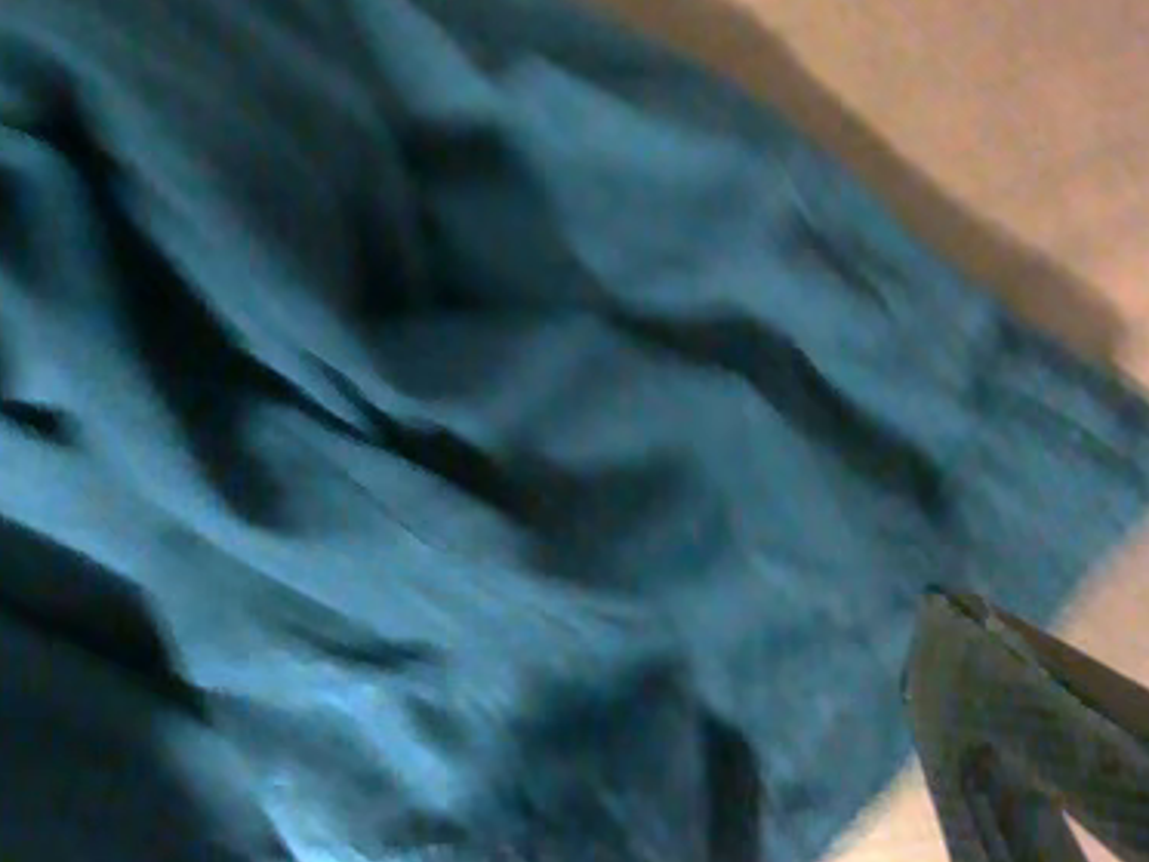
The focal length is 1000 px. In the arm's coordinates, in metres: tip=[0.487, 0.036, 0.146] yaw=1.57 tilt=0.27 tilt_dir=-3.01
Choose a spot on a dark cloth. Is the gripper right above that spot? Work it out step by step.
Dark cloth: pixel (435, 423)
Going straight down, the gripper lands at: (461, 353)
Error right in the image ≈ -0.006 m
Error up in the image ≈ -0.016 m
Image right, in the arm's axes = (cos(yaw), sin(yaw)) = (cos(1.57), sin(1.57)) = (0.001, 1.000)
Image up, in the arm's axes = (-sin(yaw), cos(yaw)) = (-1.000, 0.001)
Move = error right * image right + error up * image up = -0.006 * (0.001, 1.000) + (-0.016) * (-1.000, 0.001) = (0.016, -0.006) m
Target = tip + move = (0.487, 0.036) + (0.016, -0.006) = (0.503, 0.030) m
Length of the move = sqrt(0.016^2 + (-0.006)^2) = 0.017 m
Lined up (within 0.02 m)? 0.017 < 0.02, so yes
